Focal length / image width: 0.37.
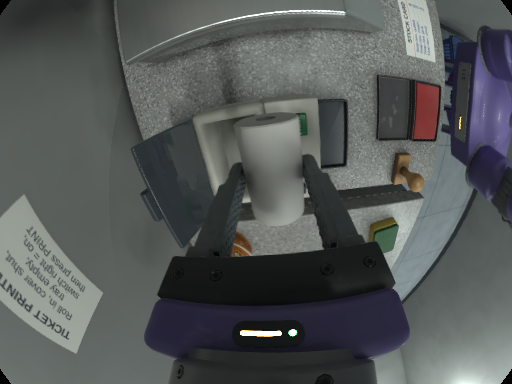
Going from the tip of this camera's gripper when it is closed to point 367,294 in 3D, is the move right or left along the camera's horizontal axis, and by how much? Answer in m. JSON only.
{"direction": "right", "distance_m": 0.017}

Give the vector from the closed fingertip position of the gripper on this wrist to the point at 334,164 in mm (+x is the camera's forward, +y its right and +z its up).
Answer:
(122, 114, 22)

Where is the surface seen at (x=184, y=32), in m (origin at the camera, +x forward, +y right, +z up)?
(0.120, -0.066, 0.147)

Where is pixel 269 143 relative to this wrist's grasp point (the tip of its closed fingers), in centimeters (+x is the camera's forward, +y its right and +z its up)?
(-4.5, -0.7, 0.9)

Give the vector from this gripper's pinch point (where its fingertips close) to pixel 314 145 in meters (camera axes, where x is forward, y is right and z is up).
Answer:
(0.042, 0.053, 0.032)

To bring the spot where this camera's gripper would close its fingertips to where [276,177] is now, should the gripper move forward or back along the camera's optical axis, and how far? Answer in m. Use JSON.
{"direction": "back", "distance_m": 0.031}

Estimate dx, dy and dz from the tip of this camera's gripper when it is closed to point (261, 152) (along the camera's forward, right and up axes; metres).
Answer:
(-0.040, -0.012, 0.004)

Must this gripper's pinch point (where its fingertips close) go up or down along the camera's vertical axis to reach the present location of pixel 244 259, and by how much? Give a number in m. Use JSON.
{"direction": "down", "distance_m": 0.047}

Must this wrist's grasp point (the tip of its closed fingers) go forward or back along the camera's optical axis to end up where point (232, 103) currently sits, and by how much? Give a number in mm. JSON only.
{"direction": "forward", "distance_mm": 88}

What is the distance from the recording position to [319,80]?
0.738 ft

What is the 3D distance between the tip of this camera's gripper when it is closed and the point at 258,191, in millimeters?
32

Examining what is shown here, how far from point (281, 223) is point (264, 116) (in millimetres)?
91

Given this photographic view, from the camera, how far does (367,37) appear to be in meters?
0.174

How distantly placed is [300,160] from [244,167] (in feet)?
0.145

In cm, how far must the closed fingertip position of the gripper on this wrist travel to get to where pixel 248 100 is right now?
14.1

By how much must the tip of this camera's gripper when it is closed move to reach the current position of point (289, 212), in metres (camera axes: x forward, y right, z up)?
(-0.011, 0.013, -0.040)

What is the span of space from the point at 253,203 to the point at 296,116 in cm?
8.1

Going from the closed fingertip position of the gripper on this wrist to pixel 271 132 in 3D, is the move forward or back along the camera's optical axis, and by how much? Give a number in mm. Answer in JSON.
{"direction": "back", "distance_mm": 49}

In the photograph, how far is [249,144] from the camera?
126mm

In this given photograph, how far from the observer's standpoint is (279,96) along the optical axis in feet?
0.765
